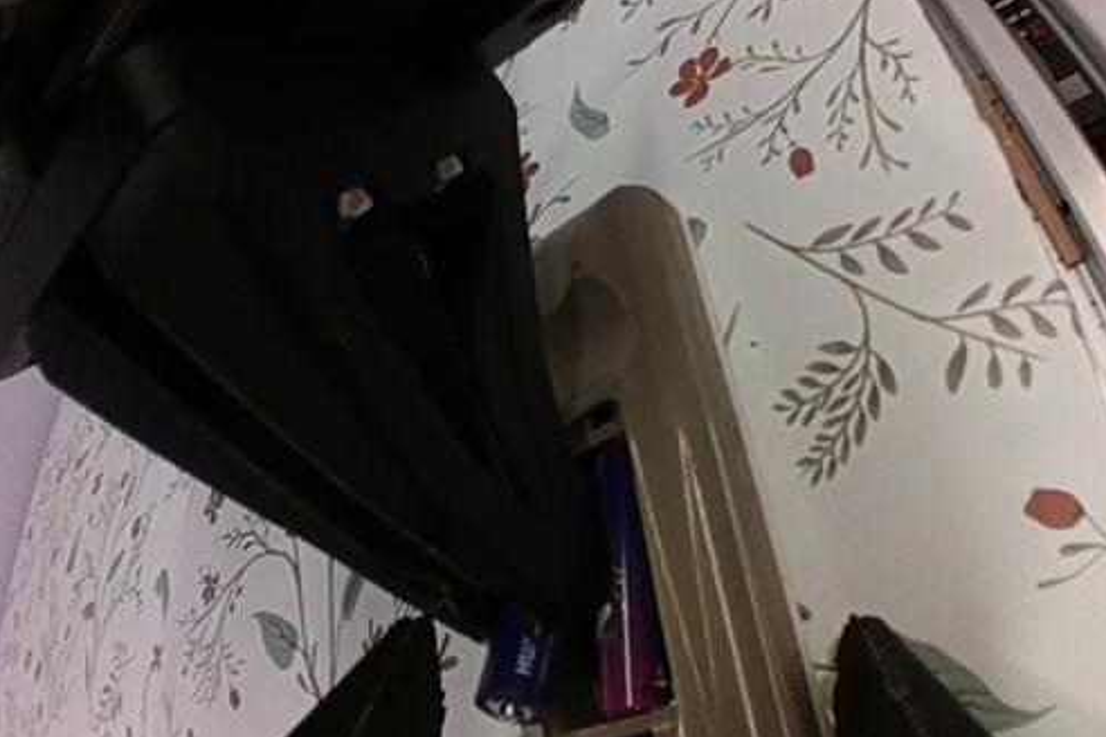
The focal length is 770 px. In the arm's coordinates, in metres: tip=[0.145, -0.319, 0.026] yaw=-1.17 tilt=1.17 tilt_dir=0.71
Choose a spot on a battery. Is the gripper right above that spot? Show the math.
Battery: at (635, 684)
Where the gripper would land: (654, 658)
Error right in the image: about -0.004 m
Error up in the image: about -0.004 m
Image right, in the arm's axes = (cos(yaw), sin(yaw)) = (cos(-1.17), sin(-1.17)) = (0.390, -0.921)
Image up, in the arm's axes = (-sin(yaw), cos(yaw)) = (0.921, 0.390)
Move = error right * image right + error up * image up = -0.004 * (0.390, -0.921) + (-0.004) * (0.921, 0.390) = (-0.005, 0.002) m
New position = tip + move = (0.145, -0.319) + (-0.005, 0.002) = (0.140, -0.317) m
Distance to move = sqrt((-0.005)^2 + 0.002^2) = 0.005 m
Lined up (within 0.02 m)? 0.005 < 0.02, so yes
